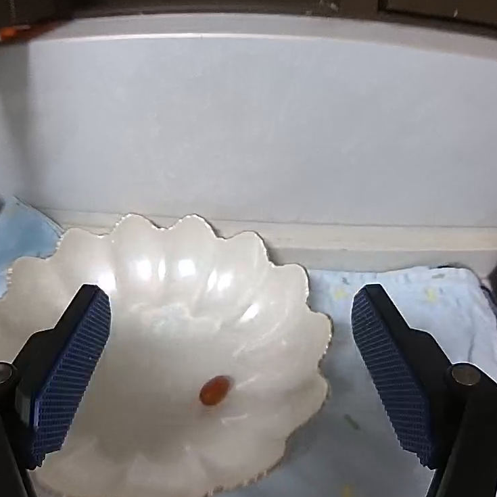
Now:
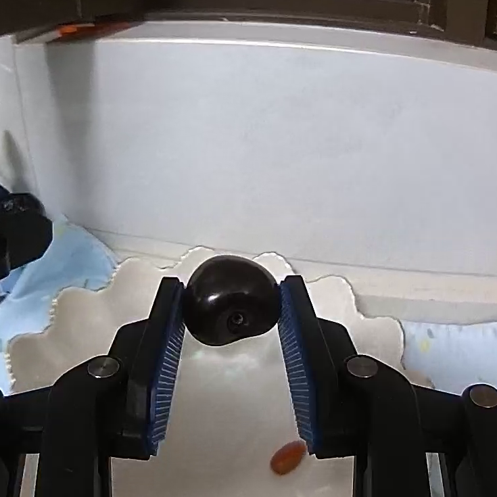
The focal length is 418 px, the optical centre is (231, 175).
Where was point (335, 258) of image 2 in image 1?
[250, 216]
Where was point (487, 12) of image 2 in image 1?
out of view
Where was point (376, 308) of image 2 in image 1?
[290, 259]
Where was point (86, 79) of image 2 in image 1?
[24, 76]
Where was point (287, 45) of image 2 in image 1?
[188, 35]
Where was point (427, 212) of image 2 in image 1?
[327, 171]
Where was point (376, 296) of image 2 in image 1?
[291, 248]
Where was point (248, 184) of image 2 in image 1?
[167, 156]
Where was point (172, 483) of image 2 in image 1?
[117, 419]
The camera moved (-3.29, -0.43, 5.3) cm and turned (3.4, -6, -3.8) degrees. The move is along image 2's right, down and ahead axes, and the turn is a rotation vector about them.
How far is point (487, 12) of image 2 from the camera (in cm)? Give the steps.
Same point in image 1: out of view, so can't triangulate
Depth by eye ≈ 29.7 cm
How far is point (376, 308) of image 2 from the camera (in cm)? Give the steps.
Same point in image 1: (290, 259)
Lens distortion: too large to triangulate
Depth by eye ≈ 35.1 cm
